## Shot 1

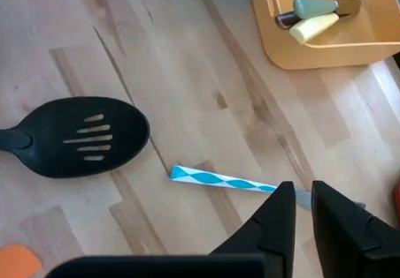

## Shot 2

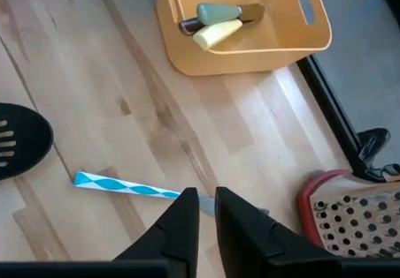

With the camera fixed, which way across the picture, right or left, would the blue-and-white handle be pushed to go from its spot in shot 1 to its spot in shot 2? left
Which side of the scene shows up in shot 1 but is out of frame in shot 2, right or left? left
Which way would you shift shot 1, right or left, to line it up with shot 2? left
